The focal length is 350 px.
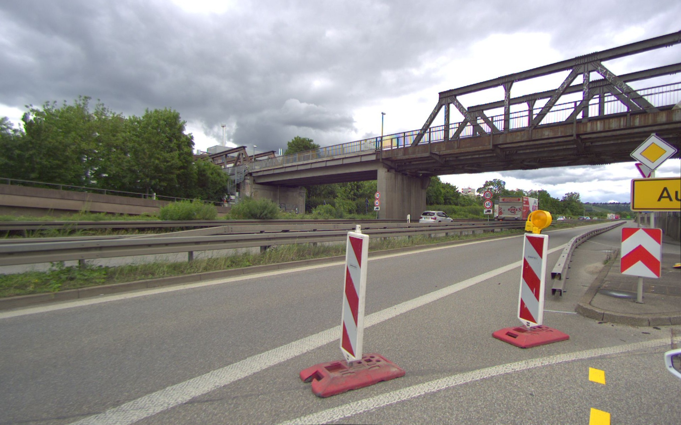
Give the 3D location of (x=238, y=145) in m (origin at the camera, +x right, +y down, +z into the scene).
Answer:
(-16.89, -10.83, 56.23)

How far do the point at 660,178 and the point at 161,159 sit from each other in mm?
41485

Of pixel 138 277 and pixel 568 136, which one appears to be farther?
pixel 568 136

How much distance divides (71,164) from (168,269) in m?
40.3

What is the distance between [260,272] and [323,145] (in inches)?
1196

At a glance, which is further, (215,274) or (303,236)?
(303,236)

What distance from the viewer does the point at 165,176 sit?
38.5m

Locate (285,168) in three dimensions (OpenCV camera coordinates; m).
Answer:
(-7.04, -5.48, 42.85)

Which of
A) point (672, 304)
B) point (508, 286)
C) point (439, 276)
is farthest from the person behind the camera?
point (439, 276)

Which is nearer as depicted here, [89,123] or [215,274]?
[215,274]

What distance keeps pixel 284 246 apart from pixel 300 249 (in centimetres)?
79

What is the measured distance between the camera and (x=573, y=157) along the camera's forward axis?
2708cm

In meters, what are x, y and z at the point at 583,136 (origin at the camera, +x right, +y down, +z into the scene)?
(15.33, -4.81, 22.23)

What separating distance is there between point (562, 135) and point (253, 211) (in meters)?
20.5

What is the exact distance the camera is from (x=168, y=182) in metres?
40.6

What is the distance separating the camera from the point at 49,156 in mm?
31210

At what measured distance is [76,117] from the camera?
127 feet

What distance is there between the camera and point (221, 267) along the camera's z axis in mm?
7712

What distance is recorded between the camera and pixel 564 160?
92.4ft

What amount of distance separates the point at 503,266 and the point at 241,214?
586 inches

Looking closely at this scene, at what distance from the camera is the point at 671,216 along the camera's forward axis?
84.6 ft

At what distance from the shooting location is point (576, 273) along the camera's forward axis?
9.00 meters

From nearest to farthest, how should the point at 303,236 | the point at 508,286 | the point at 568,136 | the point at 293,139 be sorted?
the point at 508,286
the point at 303,236
the point at 568,136
the point at 293,139
